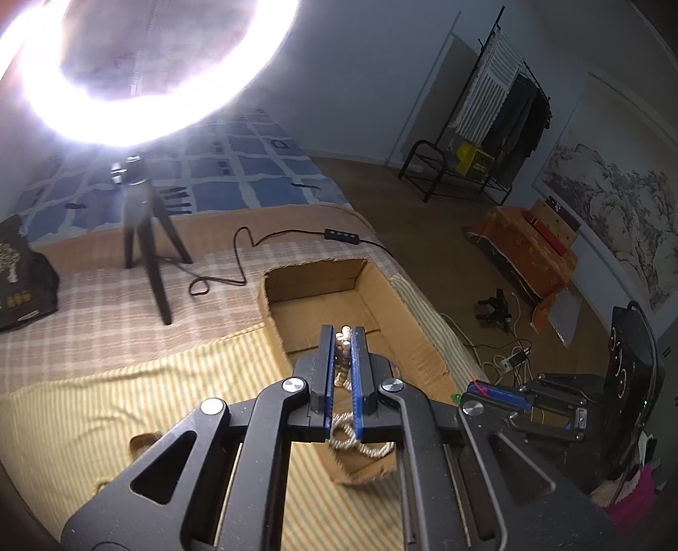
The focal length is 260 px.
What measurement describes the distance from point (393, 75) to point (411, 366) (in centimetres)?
185.9

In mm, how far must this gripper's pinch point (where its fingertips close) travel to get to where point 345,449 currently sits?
183

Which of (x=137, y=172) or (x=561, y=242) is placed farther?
(x=561, y=242)

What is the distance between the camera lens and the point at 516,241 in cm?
130.2

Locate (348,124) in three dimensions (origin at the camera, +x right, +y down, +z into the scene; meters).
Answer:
(0.054, -0.996, 1.628)

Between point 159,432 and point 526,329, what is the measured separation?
1503 millimetres

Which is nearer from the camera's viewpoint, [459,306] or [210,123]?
[210,123]

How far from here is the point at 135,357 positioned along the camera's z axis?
223 mm

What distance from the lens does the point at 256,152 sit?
74.0 cm

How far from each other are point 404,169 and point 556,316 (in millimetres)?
1562

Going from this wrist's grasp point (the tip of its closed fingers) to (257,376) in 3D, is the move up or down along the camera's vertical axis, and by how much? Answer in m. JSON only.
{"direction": "down", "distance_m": 0.090}

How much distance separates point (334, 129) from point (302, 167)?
1.063m

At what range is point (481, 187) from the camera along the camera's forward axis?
8.673 feet

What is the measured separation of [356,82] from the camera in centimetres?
138.9

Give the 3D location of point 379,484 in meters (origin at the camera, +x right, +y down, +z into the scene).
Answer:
(0.044, 0.244, 0.216)

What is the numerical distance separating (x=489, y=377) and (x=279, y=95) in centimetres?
174.1

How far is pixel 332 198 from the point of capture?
65.3 cm

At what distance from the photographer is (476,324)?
0.990 meters

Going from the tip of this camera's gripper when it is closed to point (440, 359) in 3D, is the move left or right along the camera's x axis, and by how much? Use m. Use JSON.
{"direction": "right", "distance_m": 0.126}

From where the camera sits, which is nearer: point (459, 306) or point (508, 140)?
point (459, 306)

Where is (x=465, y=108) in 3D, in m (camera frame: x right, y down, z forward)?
(0.857, -1.096, 1.400)

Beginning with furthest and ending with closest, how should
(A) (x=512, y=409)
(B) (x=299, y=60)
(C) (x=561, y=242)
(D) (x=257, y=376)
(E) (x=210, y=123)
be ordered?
(C) (x=561, y=242) > (B) (x=299, y=60) > (E) (x=210, y=123) > (D) (x=257, y=376) > (A) (x=512, y=409)

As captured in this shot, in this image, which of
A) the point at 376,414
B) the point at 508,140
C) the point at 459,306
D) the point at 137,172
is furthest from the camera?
the point at 508,140

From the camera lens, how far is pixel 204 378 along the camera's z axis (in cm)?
24.3

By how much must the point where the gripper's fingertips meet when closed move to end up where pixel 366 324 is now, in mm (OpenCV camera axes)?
(38, 46, 240)

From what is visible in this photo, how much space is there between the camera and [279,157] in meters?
0.762

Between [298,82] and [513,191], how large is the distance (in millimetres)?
2704
